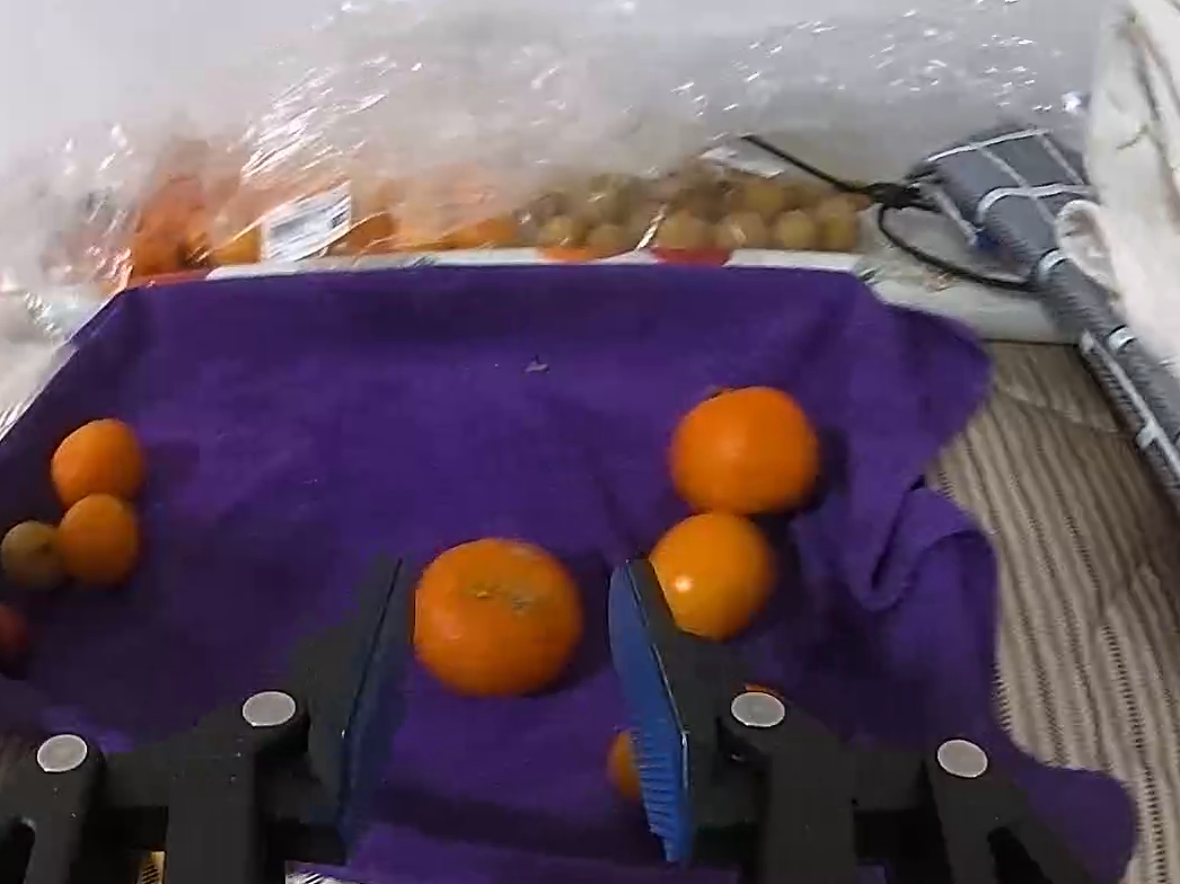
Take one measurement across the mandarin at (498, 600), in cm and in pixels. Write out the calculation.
Real span ~ 3.8 cm
Edge pixels: (498, 541), (498, 696)
Span in the image = 696 - 541 = 155 px
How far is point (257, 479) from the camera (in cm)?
23.9
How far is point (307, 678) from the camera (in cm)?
8.5
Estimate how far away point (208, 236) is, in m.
0.354
